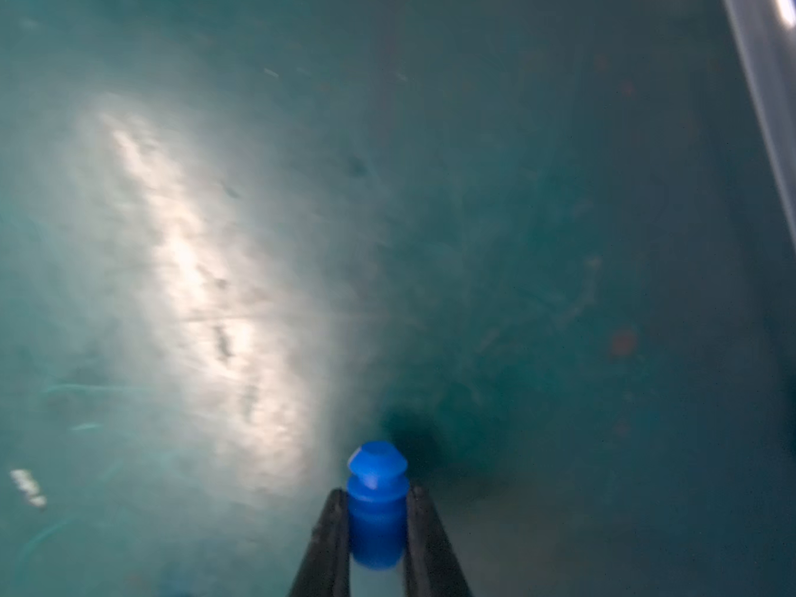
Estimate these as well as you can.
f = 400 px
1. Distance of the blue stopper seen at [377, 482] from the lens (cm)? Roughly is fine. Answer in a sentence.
The blue stopper seen at [377, 482] has a depth from the camera of 9 cm.
